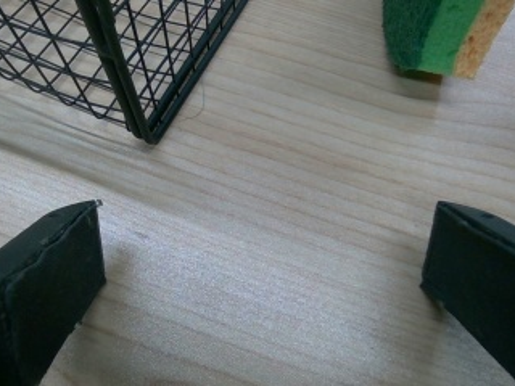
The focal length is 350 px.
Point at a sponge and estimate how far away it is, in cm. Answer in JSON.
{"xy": [440, 31], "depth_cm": 11.0}
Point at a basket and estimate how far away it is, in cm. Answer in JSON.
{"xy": [111, 55], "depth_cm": 8.2}
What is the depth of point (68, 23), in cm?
14.5
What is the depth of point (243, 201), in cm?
10.9
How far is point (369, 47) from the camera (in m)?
0.14
